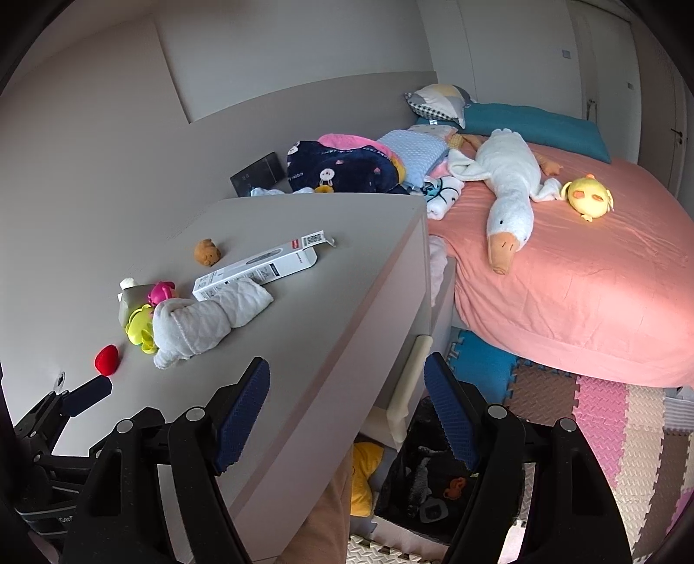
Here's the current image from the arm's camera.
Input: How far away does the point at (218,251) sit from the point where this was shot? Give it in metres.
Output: 0.346 metres
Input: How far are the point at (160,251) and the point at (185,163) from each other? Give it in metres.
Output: 0.203 metres
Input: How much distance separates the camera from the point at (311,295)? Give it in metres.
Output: 0.252 metres
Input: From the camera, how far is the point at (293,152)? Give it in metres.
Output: 0.635 metres
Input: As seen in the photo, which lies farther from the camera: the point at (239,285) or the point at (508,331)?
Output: The point at (508,331)
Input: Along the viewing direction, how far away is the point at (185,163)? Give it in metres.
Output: 0.464 metres
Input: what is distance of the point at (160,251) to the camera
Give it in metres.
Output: 0.465 metres
